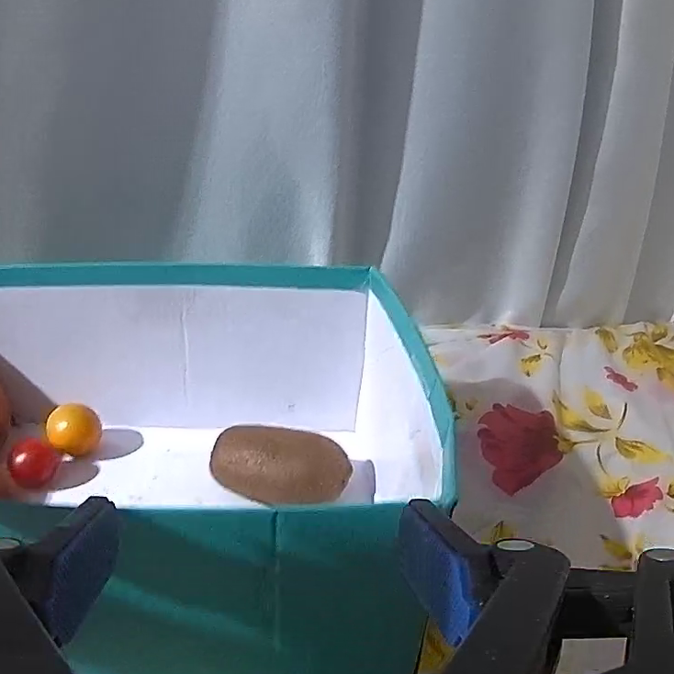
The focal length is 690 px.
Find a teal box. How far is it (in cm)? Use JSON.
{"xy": [228, 597], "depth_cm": 21.1}
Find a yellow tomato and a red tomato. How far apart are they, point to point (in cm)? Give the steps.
Yellow tomato: pixel (74, 432), depth ≈ 38.6 cm
Red tomato: pixel (34, 460), depth ≈ 36.1 cm
Difference in the image plane ≈ 2.2 cm
Depth difference = 38.6 − 36.1 = 2.5 cm
Distance = √(difference in the image plane² + depth difference²) = √(2.2² + 2.5²) = 3.3 cm
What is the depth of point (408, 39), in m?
0.419
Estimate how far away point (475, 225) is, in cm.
49.2
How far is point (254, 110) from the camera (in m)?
0.432
